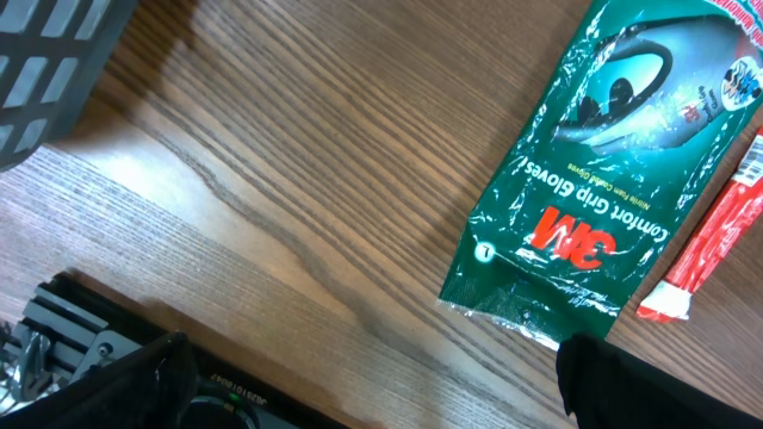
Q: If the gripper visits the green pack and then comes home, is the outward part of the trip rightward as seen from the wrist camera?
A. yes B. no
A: A. yes
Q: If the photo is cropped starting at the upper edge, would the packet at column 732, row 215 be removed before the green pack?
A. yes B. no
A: B. no
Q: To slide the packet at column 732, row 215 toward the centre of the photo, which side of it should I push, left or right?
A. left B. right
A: B. right
